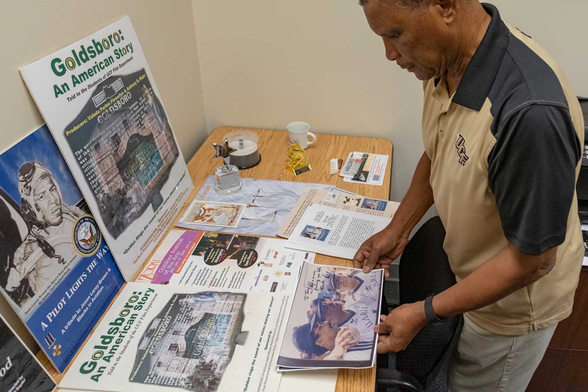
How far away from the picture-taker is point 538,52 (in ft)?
2.83

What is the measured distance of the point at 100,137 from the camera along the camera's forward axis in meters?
1.11

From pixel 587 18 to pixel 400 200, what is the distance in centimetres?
98

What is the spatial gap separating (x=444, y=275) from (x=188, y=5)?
1358 mm

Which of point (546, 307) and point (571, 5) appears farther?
point (571, 5)

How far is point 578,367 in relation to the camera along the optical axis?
1682 millimetres

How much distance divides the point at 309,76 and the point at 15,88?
1.15 meters

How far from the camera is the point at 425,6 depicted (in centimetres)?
79

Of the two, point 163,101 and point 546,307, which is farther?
point 163,101

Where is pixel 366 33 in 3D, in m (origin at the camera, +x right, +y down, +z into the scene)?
(0.27, -0.61, 1.70)

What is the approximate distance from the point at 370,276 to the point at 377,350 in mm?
225

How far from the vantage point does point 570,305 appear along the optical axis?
1072mm

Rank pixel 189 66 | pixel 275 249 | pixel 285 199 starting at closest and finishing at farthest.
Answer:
pixel 275 249 → pixel 285 199 → pixel 189 66

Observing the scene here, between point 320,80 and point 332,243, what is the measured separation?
0.82 meters

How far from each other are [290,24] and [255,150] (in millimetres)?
505

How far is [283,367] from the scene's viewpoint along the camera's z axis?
0.94 metres

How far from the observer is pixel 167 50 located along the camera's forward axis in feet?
5.22

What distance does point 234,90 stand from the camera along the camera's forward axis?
1.93 m

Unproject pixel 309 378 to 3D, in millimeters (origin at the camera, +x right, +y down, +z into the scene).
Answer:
(32, 377, 937)

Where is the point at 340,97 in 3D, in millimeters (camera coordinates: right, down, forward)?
(193, -406, 1865)

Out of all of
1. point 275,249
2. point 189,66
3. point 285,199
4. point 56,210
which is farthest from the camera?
point 189,66

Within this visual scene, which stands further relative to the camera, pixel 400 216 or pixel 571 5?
pixel 571 5

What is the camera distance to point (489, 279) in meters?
0.88
